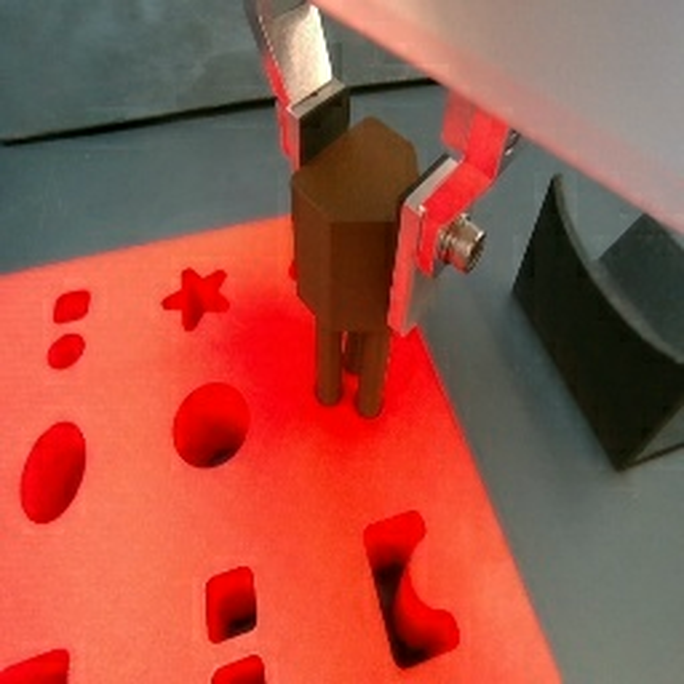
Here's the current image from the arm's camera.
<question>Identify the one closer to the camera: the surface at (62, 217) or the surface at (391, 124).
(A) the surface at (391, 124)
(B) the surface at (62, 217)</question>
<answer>(B) the surface at (62, 217)</answer>
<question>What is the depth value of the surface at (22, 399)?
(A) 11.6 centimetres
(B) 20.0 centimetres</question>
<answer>(B) 20.0 centimetres</answer>
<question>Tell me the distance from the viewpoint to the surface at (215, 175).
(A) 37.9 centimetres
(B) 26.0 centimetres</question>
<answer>(A) 37.9 centimetres</answer>
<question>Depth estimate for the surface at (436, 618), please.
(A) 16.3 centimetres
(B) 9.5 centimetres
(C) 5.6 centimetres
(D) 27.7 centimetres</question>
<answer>(A) 16.3 centimetres</answer>
